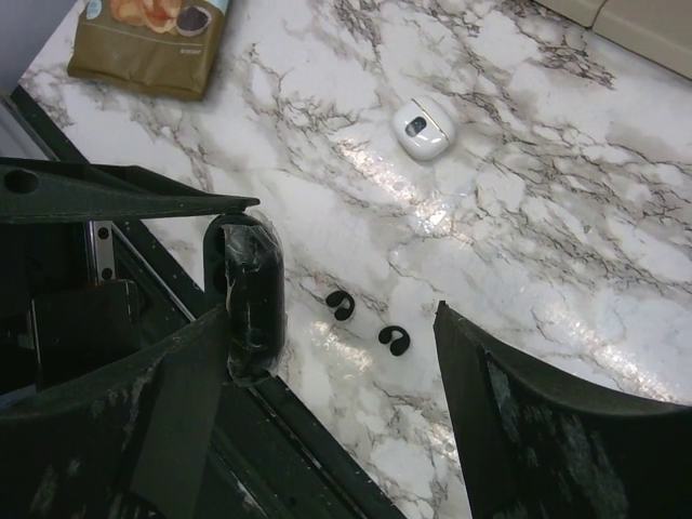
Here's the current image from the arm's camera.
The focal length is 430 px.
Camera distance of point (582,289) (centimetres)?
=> 33.4 centimetres
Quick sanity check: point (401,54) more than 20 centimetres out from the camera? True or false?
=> true
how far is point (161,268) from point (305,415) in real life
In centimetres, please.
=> 21.5 centimetres
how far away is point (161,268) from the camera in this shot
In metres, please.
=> 0.446 metres
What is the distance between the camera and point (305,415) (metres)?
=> 0.387 metres
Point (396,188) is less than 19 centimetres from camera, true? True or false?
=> false
